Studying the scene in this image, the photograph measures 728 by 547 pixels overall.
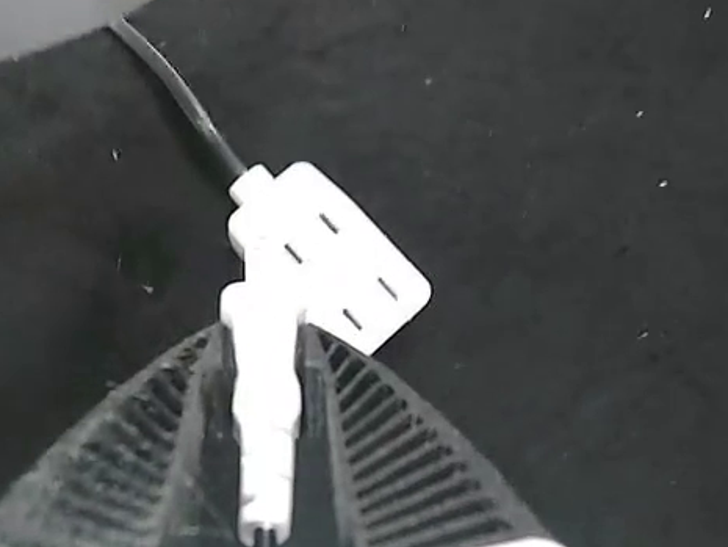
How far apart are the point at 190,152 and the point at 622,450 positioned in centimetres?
14.0

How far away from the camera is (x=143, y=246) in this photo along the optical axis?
18.5cm

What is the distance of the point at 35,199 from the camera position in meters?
0.183

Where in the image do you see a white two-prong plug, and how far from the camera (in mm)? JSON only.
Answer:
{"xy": [259, 403], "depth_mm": 122}

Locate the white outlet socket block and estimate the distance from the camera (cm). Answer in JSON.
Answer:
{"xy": [332, 262], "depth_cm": 17.2}

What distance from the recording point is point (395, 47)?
0.208 metres

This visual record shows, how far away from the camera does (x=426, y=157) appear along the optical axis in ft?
0.666

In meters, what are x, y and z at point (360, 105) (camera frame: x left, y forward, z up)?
(0.001, 0.203, 0.048)

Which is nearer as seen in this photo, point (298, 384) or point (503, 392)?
point (298, 384)

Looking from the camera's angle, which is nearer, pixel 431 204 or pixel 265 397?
pixel 265 397

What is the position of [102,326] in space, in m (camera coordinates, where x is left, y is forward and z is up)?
(0.067, 0.180, -0.014)

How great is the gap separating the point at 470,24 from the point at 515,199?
0.182 feet

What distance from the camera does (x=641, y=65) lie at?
0.726 feet

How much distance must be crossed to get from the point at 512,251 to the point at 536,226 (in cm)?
1.0

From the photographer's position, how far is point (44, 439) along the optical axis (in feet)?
0.564

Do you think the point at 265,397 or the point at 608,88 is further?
the point at 608,88

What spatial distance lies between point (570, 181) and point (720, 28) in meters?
0.074

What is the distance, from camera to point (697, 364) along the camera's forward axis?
0.204 metres

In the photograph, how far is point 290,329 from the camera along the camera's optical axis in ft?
0.425
